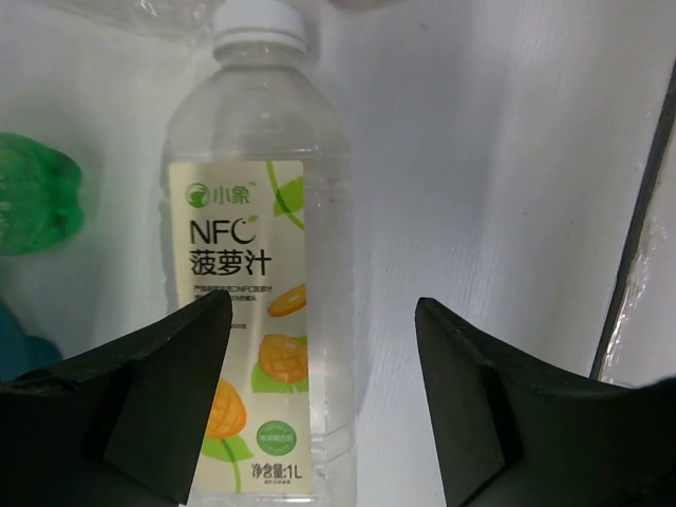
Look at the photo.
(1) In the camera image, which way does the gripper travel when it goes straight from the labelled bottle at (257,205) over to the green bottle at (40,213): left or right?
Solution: left
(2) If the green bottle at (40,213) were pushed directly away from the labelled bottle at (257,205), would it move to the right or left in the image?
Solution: left
